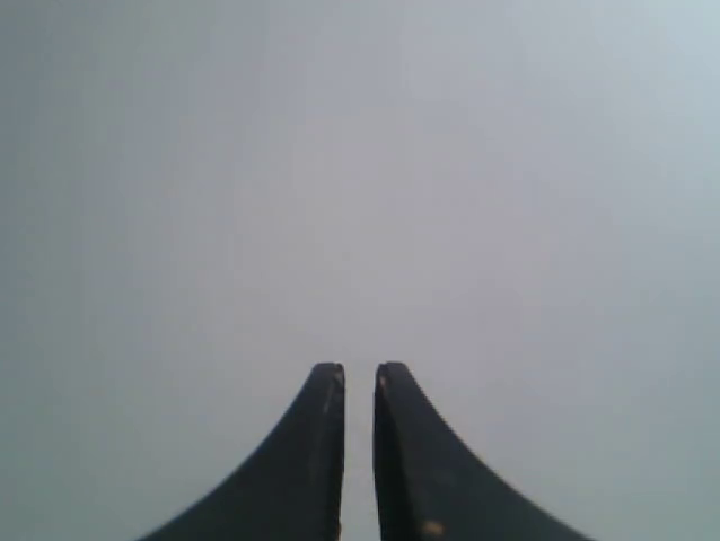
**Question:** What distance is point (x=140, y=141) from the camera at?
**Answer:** Around 0.483m

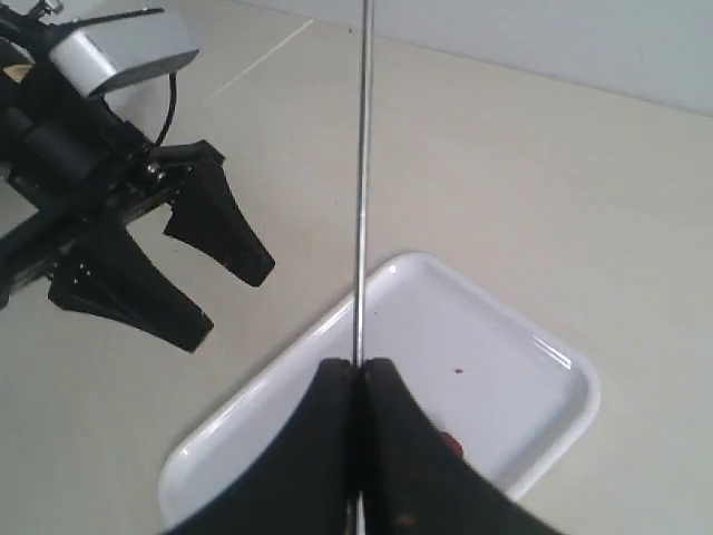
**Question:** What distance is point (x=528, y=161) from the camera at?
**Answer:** Around 0.462m

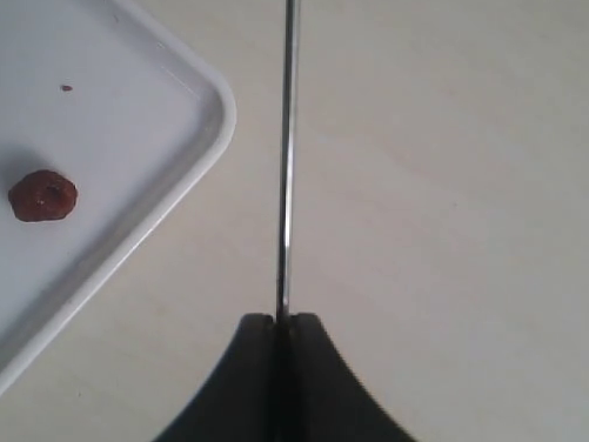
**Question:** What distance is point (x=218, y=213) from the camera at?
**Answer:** Around 0.280m

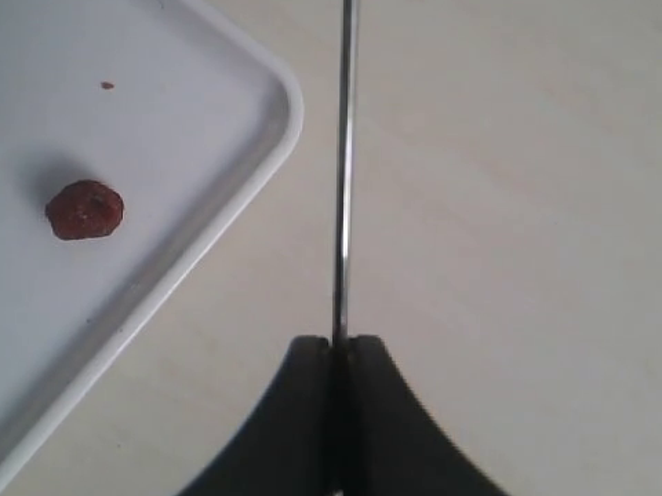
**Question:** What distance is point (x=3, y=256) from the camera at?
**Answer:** Around 0.280m

